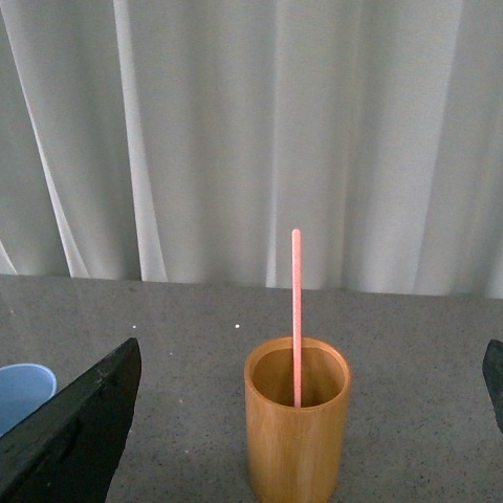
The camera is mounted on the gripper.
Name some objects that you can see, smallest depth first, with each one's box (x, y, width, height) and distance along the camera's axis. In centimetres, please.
1. orange wooden cup: [244, 336, 108, 167]; 30.7 cm
2. pink stick: [292, 228, 10, 180]; 33.9 cm

